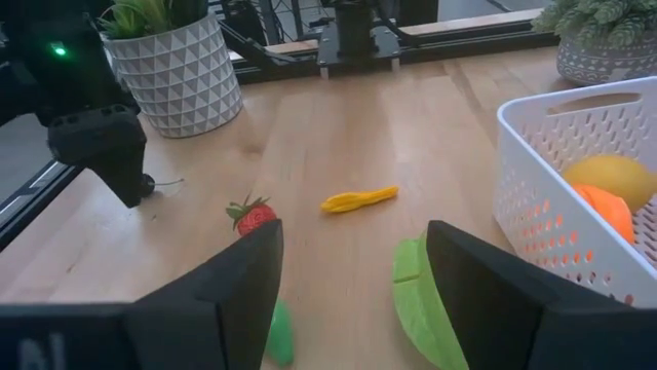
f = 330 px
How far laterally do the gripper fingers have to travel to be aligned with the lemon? 0.172 m right
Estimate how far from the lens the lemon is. 0.211 m
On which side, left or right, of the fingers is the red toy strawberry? Left
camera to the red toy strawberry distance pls 0.257 m
